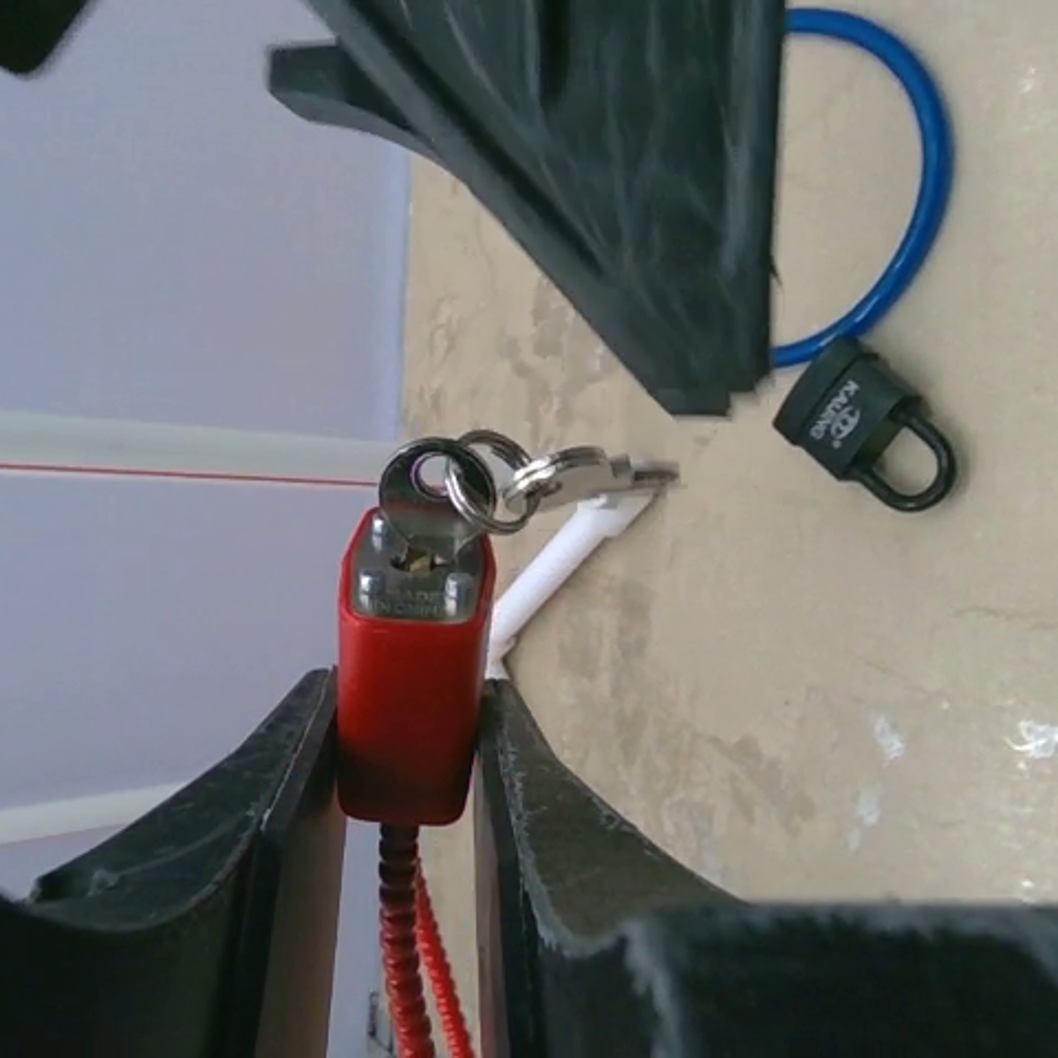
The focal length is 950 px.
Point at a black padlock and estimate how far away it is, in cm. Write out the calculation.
Pixel: (856, 406)
Opposite edges: (804, 375), (951, 487)
Apparent size = sqrt((951 - 804)^2 + (487 - 375)^2) = 185 px
Actual size: about 8.6 cm
Distance from the camera = focal length * actual size / apparent size = 950 * 8.6 / 185 = 44.2 cm
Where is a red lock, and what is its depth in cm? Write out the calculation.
Pixel: (413, 596)
Opposite edges: (390, 824), (420, 552)
Apparent size = sqrt((420 - 390)^2 + (824 - 552)^2) = 274 px
Actual size: about 3.5 cm
Distance from the camera = focal length * actual size / apparent size = 950 * 3.5 / 274 = 12.1 cm
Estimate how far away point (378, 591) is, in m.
0.11
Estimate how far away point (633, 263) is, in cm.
9.4
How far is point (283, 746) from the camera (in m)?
0.11
